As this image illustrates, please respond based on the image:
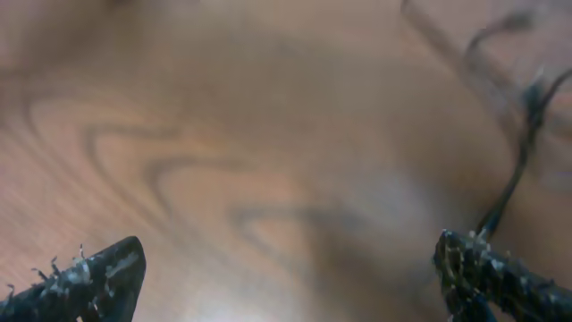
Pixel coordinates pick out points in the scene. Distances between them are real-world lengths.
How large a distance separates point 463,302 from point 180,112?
29.0cm

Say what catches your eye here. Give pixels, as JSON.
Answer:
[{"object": "blurred black cable", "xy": [517, 170]}]

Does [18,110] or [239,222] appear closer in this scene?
[239,222]

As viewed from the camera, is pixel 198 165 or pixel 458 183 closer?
pixel 458 183

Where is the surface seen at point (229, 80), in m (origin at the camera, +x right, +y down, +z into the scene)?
(-0.060, -0.088, 0.320)

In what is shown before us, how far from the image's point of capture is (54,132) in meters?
0.311

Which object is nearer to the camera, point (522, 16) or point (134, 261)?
point (134, 261)

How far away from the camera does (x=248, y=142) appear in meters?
0.278

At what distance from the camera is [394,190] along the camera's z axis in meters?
0.239

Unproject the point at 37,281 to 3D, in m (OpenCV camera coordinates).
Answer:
(-0.201, 0.099, 0.235)

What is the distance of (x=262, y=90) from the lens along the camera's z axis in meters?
0.308

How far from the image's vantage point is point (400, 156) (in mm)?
254

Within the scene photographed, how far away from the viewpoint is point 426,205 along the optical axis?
231 mm

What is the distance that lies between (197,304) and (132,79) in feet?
0.863

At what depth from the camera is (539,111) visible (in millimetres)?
262

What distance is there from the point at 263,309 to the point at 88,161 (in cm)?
22.4

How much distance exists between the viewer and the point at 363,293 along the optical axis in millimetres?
206

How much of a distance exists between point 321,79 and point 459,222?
0.606 ft
